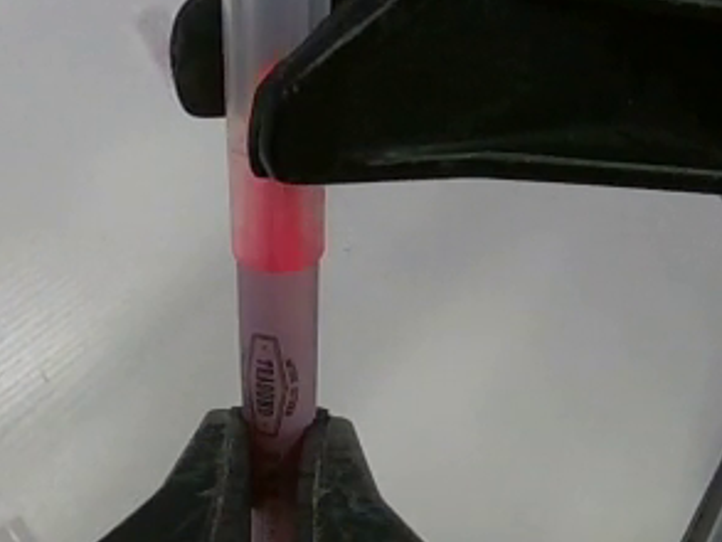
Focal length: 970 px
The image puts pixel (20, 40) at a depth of 43 centimetres.
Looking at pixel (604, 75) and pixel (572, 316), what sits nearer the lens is pixel (604, 75).
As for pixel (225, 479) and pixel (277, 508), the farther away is pixel (277, 508).
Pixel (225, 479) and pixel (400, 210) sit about 40 centimetres from each other.
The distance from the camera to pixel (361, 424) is 44 centimetres.
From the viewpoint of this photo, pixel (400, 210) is 51 centimetres away.
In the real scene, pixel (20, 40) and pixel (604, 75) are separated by 36 centimetres, point to point.
